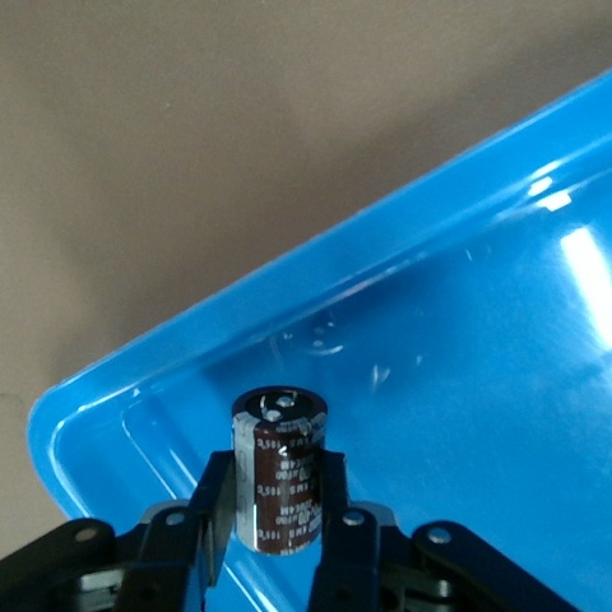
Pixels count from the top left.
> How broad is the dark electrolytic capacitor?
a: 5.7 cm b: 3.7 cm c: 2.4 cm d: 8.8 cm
c
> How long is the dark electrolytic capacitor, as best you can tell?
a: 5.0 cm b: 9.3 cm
a
